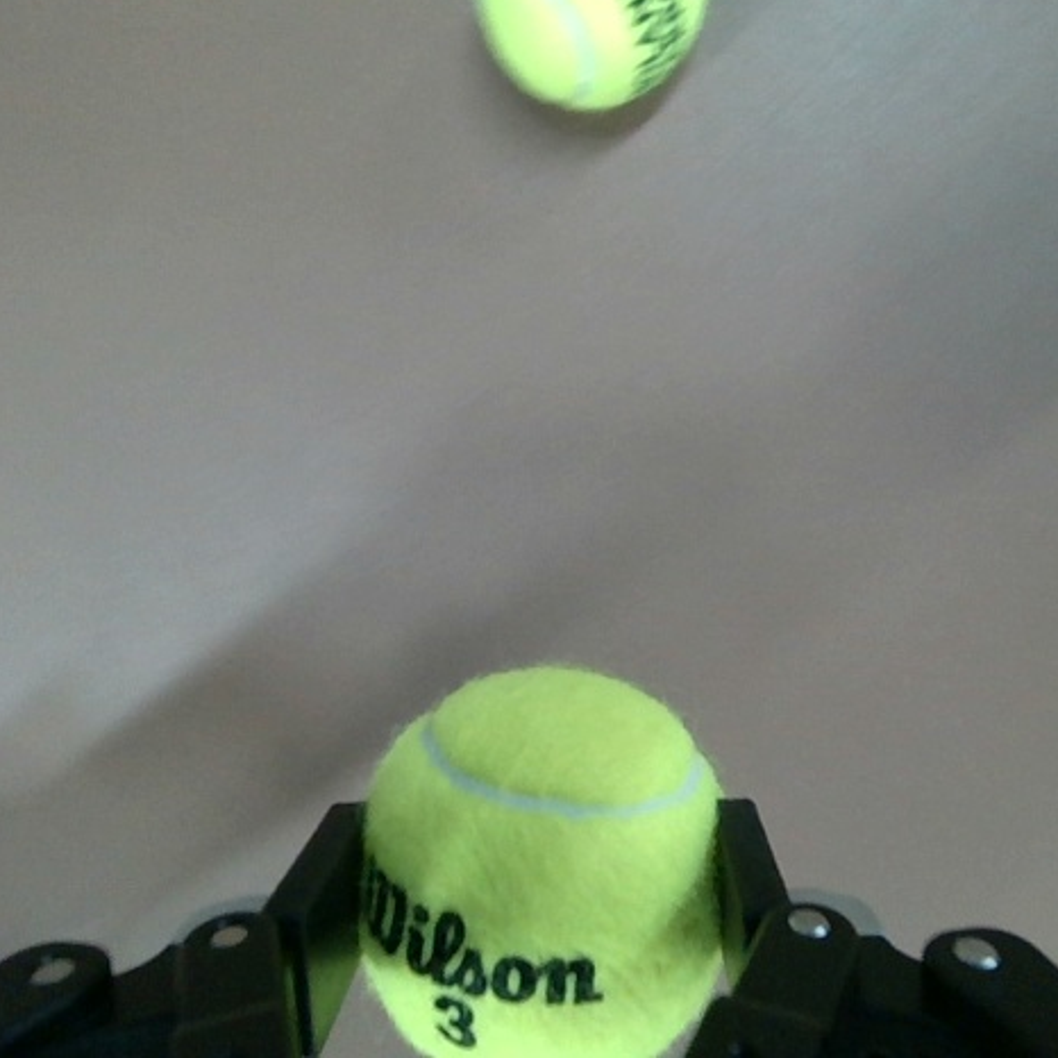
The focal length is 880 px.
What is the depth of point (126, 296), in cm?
33.2
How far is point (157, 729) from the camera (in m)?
0.381
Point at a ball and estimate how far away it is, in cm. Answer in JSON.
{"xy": [541, 911], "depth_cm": 12.0}
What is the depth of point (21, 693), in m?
0.382
